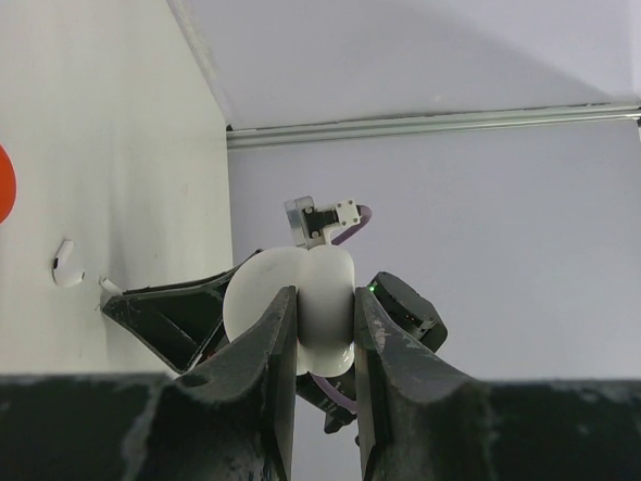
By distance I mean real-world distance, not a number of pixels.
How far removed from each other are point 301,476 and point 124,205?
2.224 ft

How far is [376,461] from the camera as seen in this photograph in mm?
93

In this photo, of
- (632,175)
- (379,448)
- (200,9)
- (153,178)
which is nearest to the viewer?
(379,448)

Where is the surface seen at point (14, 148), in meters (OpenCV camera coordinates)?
(-0.170, -0.051, 0.238)

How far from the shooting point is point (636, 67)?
79.1cm

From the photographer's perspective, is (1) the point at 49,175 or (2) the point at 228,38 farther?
(2) the point at 228,38

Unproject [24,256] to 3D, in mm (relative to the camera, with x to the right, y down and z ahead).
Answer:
(-165, 9, 239)

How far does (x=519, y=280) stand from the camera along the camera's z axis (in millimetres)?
880

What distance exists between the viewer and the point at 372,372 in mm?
97

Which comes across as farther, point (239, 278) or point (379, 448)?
point (239, 278)

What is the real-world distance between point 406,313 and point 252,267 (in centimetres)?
16.6

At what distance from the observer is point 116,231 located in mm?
353

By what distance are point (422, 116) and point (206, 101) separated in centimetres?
46.0

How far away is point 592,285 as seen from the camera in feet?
2.883

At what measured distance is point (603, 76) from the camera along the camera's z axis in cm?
81.4

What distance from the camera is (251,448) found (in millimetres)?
58

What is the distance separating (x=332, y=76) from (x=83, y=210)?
0.558 metres
